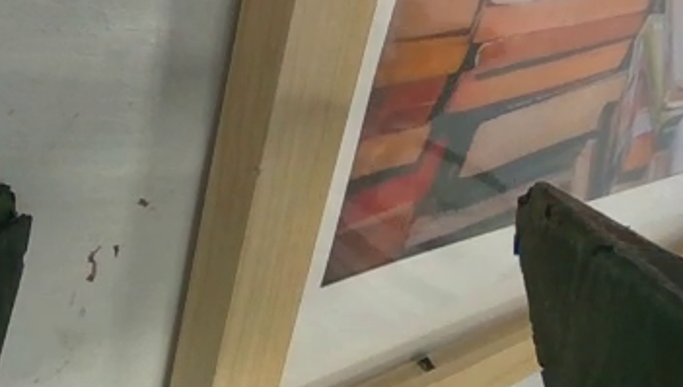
Prompt: How much larger is the depth of the point at (660, 181) than that of the point at (69, 59) in centimetres?
Response: 20.7 cm

Prompt: Identify whichever of the point at (211, 347) and the point at (10, 296) lies farther from the camera.
Response: the point at (211, 347)

Prompt: Identify the one closer to the camera: the point at (104, 51) or the point at (261, 294).
Response: the point at (104, 51)

Prompt: Find the depth of the point at (191, 310). (in centimetres)
Response: 19.2 cm

Prompt: Measure how far the point at (10, 296) and the point at (261, 294) are from each other. (in centimetres)
Response: 6.1 cm

Prompt: Tell me how far it is between the point at (104, 51) and the point at (69, 59). (in centimetres)
Response: 0.7 cm

